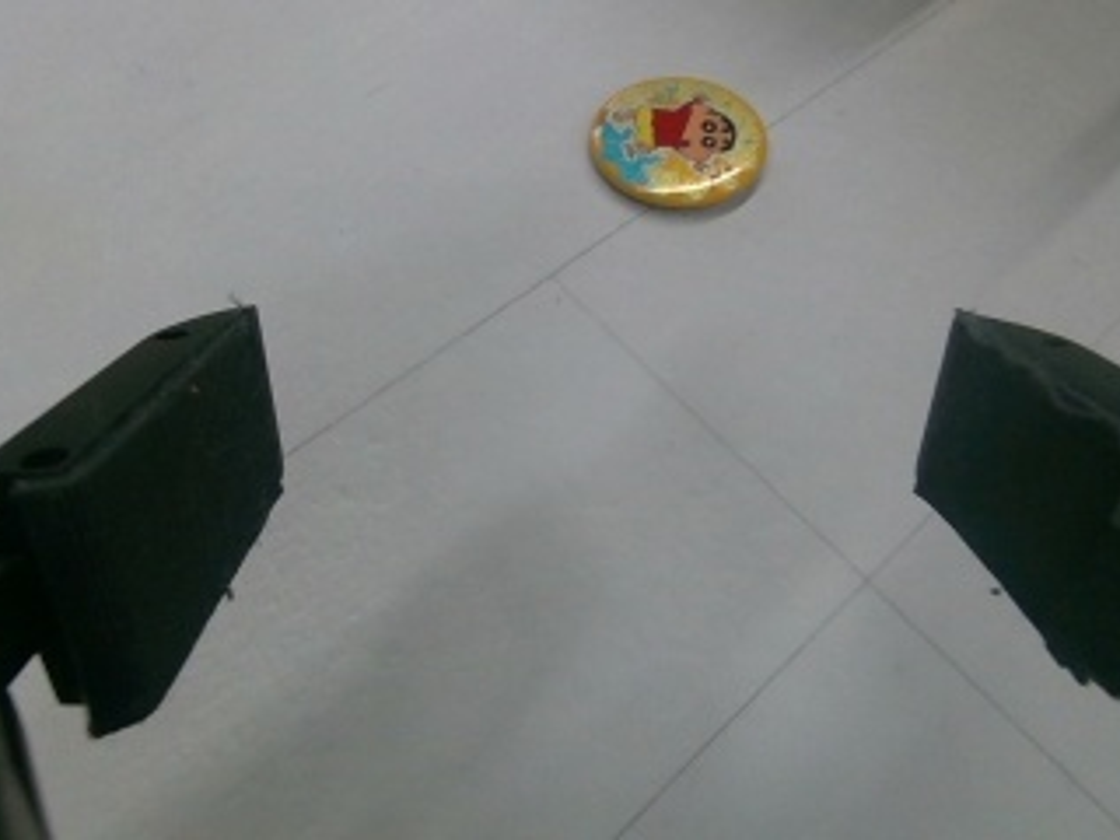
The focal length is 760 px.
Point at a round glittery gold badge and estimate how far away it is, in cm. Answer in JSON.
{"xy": [677, 131], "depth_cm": 18.7}
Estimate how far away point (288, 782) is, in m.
0.128
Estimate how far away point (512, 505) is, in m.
0.150
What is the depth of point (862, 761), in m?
0.131
